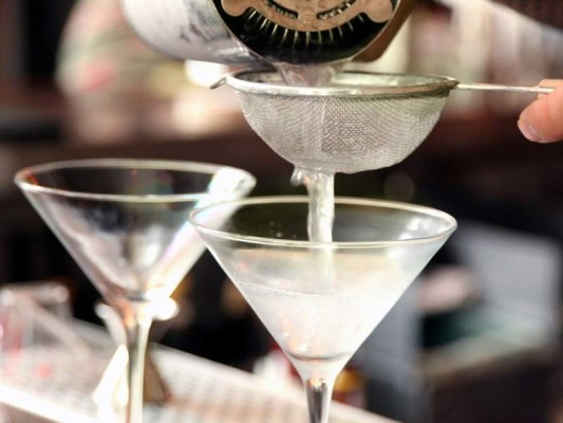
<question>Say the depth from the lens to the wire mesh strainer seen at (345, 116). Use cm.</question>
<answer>56.6</answer>
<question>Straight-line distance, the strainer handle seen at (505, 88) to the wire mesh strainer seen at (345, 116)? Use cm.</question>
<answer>5.9</answer>
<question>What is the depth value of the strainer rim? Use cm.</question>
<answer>55.9</answer>
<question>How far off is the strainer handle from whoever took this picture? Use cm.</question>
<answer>54.6</answer>
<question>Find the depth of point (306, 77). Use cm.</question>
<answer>58.9</answer>
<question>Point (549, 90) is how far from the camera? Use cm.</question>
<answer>54.9</answer>
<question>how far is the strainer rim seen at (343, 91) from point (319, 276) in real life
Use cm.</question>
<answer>7.2</answer>
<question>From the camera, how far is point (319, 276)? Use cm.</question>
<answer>58.6</answer>
